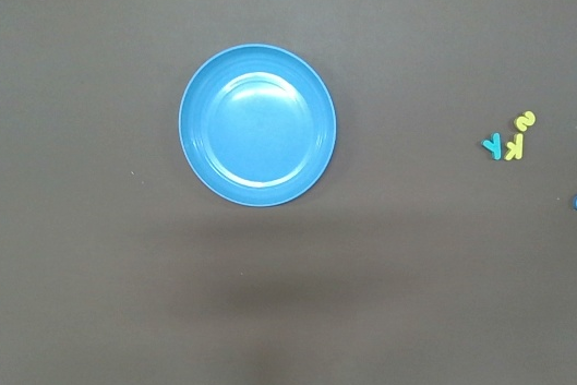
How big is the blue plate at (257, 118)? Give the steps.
Physical size ≈ 19.8 cm
Opposite edges: (257, 44), (257, 205)
Apparent size = 205 - 44 = 161 px
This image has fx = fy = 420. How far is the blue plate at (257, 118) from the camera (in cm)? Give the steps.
Distance = focal length × physical size / apparent size = 420 × 19.8 / 161 = 51.7 cm
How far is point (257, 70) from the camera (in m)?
0.523
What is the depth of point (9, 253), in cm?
59.6
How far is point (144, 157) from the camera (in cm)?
56.1
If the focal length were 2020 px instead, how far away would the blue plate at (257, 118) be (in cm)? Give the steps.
Distance = focal length × physical size / apparent size = 2020 × 19.8 / 161 = 248.4 cm
